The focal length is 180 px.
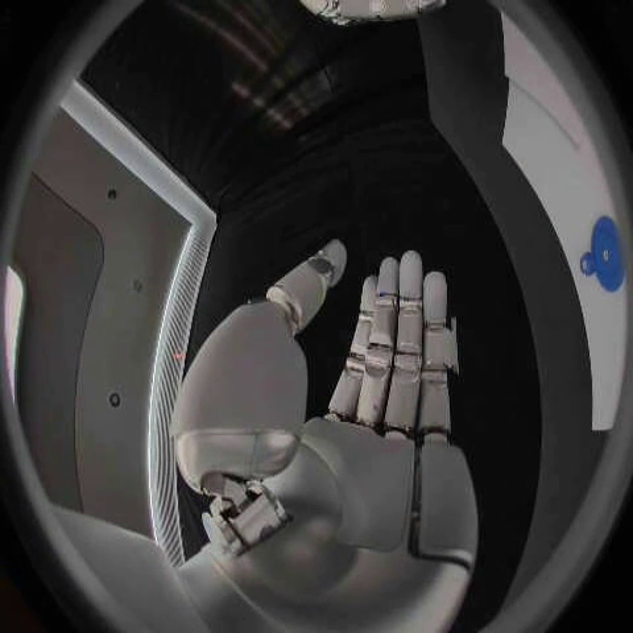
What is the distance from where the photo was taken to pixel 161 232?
1.06m

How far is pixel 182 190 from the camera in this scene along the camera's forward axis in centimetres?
117.5

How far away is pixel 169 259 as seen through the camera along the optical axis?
3.795 ft
